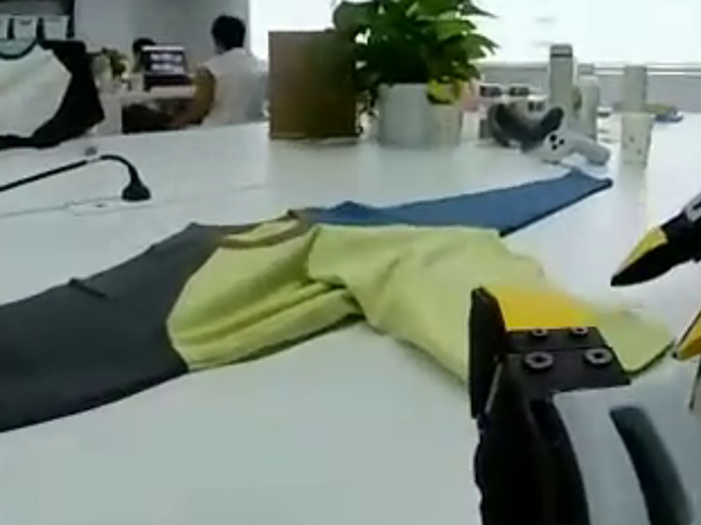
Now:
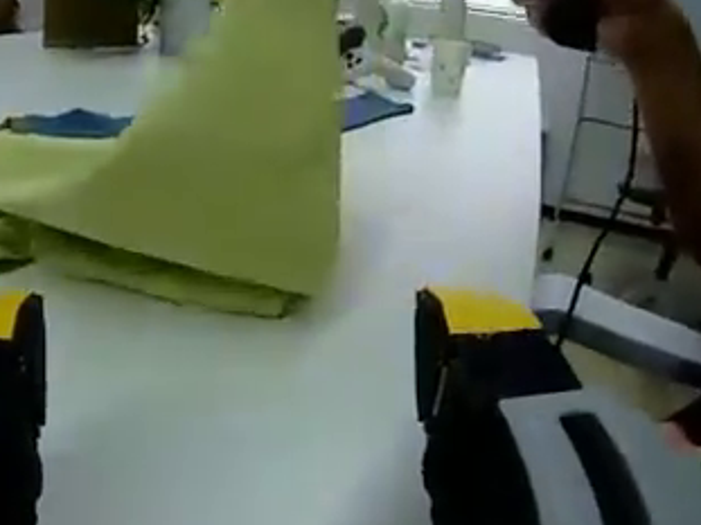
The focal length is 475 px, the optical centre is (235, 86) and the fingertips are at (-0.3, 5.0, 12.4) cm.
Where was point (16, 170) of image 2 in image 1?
[342, 253]
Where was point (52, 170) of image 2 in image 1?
[369, 253]
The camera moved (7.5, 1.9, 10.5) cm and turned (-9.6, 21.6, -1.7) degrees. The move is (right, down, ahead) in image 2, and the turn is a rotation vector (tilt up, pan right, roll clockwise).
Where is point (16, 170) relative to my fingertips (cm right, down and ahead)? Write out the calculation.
Match in image 1: (342, 253)
Lens distortion: too large to triangulate
Estimated depth ≈ 24.0 cm
Right of the camera ≈ -12.1 cm
Down from the camera ≈ 4.6 cm
Offset = (right, down, depth) − fingertips = (-12.1, 4.6, 24.0) − (-0.3, 5.0, 12.4) = (-11.8, -0.4, 11.6) cm
Between the fingers? no
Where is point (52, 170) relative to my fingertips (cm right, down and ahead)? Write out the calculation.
Match in image 1: (369, 253)
Lens distortion: too large to triangulate
Estimated depth ≈ 24.6 cm
Right of the camera ≈ -10.1 cm
Down from the camera ≈ 4.6 cm
Offset = (right, down, depth) − fingertips = (-10.1, 4.6, 24.6) − (-0.3, 5.0, 12.4) = (-9.8, -0.4, 12.2) cm
Between the fingers? no
